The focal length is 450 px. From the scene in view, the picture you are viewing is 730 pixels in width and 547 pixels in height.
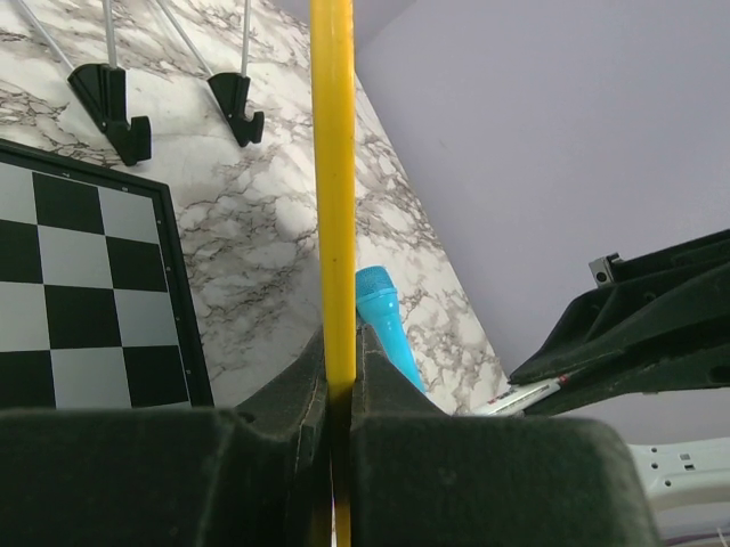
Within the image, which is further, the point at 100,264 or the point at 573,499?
the point at 100,264

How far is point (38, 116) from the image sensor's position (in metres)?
0.290

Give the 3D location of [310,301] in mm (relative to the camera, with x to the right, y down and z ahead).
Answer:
(-56, 22, 438)

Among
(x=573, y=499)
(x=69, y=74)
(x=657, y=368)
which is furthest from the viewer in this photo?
(x=69, y=74)

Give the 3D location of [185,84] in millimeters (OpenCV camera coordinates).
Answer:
(-176, -187, 427)

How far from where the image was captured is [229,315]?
34.7 centimetres

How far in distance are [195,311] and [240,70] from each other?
333 millimetres

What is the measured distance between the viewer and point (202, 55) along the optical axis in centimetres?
47.3

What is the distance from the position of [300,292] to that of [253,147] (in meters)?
0.168

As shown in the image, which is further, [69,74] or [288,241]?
[288,241]

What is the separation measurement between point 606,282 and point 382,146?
61.2cm

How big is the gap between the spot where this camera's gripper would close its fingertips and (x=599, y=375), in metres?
0.122

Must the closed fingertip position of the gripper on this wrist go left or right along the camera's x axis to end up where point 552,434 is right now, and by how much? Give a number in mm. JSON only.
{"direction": "right", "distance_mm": 20}

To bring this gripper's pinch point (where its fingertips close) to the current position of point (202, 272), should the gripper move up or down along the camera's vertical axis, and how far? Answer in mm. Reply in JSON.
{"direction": "up", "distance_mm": 23}

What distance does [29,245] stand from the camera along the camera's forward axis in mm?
232

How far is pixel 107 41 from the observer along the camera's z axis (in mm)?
335

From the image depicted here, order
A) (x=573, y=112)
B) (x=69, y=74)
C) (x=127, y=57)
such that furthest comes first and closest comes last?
(x=573, y=112), (x=127, y=57), (x=69, y=74)

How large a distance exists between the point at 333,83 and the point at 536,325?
2.588 ft

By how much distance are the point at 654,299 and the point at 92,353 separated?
284 millimetres

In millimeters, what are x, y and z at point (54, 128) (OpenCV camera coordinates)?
(-210, -101, 295)

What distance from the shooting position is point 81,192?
27.0 cm

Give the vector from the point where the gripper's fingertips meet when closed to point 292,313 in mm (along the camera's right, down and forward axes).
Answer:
(-62, 13, 258)

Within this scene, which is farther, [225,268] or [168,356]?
[225,268]

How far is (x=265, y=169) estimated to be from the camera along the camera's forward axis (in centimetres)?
47.3

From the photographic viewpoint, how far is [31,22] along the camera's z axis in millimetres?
317

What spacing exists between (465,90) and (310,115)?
0.338 m

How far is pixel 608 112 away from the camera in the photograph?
697 millimetres
